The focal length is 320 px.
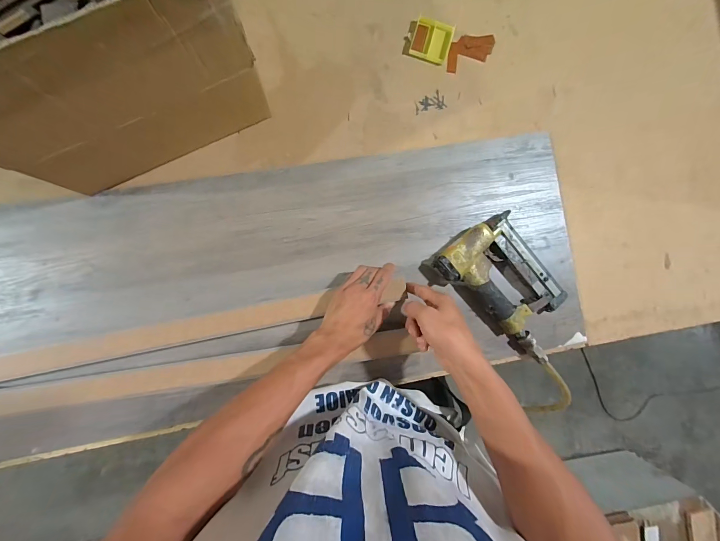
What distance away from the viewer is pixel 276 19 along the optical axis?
526 millimetres

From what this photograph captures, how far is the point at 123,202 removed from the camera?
19.35 inches

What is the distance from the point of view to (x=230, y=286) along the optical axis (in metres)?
0.49

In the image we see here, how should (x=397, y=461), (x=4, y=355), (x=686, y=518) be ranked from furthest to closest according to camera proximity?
1. (x=686, y=518)
2. (x=4, y=355)
3. (x=397, y=461)

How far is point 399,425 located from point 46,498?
1775 millimetres

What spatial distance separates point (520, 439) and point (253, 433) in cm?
28.6

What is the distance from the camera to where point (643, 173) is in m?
0.59

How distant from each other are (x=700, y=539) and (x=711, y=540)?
0.05 meters

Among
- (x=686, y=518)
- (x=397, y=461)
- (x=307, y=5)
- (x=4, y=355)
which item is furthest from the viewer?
(x=686, y=518)

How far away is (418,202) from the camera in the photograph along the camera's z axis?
52.5 cm

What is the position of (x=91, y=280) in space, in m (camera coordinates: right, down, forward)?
(-0.402, 0.015, 0.479)

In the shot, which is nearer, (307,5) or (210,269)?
(210,269)

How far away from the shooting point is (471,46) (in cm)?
55.1

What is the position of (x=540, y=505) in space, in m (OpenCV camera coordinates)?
(0.183, 0.239, 0.322)

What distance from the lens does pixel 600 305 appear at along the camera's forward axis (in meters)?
0.56

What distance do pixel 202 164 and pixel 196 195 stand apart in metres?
0.06

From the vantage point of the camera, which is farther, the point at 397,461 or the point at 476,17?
the point at 476,17

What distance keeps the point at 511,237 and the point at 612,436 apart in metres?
1.71

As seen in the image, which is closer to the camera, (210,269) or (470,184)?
(210,269)

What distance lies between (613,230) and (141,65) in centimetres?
73.7

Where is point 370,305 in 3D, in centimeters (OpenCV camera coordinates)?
(1.5, 4.7, 42.7)

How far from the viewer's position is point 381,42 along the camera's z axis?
539 mm

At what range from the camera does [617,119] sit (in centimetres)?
58.0
